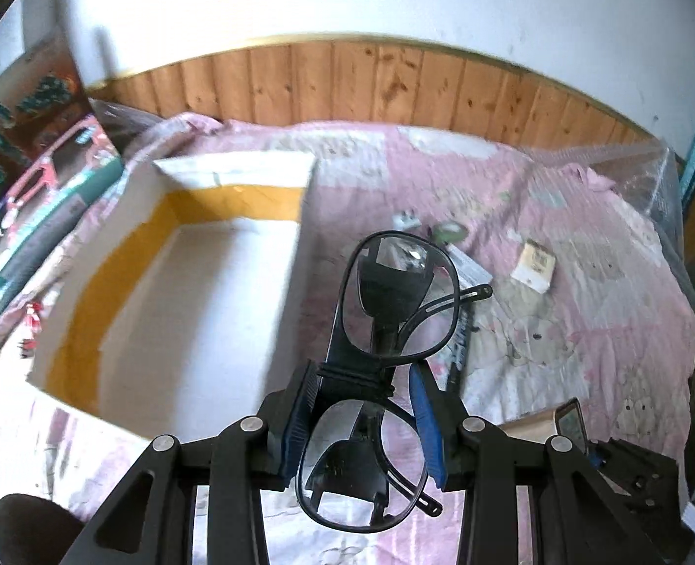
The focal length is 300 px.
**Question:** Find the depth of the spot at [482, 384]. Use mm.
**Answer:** Maybe 275 millimeters.

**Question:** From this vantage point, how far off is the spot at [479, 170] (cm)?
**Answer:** It's about 55.1 centimeters away.

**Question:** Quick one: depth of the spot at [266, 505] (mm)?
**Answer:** Roughly 201 millimeters from the viewpoint.

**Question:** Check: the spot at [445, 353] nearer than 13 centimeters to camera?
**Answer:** no

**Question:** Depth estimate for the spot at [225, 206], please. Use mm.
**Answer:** Around 372 millimeters.

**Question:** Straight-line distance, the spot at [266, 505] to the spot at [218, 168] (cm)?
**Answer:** roughly 36.2 centimeters

